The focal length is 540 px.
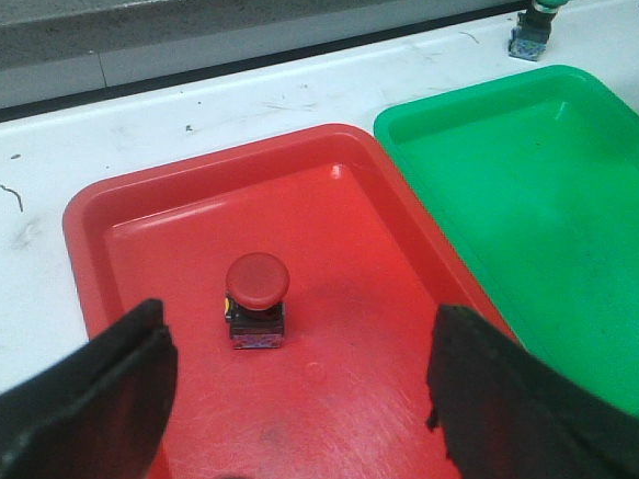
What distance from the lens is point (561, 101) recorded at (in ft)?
1.87

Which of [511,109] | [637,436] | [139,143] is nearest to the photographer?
[637,436]

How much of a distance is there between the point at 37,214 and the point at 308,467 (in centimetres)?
28.4

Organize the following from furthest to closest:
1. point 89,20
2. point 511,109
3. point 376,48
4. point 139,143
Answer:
point 376,48 → point 511,109 → point 139,143 → point 89,20

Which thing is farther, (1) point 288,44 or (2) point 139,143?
(1) point 288,44

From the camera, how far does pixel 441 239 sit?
1.361 feet

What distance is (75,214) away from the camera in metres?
0.39

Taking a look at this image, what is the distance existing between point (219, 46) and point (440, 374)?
0.48 m

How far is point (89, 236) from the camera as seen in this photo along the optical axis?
39.1cm

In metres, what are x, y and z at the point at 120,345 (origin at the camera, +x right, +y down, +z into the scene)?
(-0.032, 0.017, 0.087)

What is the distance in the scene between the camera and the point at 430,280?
415 millimetres

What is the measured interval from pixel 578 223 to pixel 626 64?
0.891ft

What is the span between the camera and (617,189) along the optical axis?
1.656 ft

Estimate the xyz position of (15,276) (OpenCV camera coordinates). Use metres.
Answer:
(-0.222, 0.027, 0.394)

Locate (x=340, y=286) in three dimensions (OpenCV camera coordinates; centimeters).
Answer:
(1.6, 3.6, 41.5)

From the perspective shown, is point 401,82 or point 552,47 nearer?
point 401,82

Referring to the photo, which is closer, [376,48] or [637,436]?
[637,436]

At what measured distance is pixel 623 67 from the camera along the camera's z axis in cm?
62.1

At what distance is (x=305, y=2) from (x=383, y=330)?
1.058 feet

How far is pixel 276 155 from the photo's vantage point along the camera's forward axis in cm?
45.5

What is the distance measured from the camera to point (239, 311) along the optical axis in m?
0.35

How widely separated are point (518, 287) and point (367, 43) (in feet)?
1.07

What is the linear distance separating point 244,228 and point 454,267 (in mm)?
167
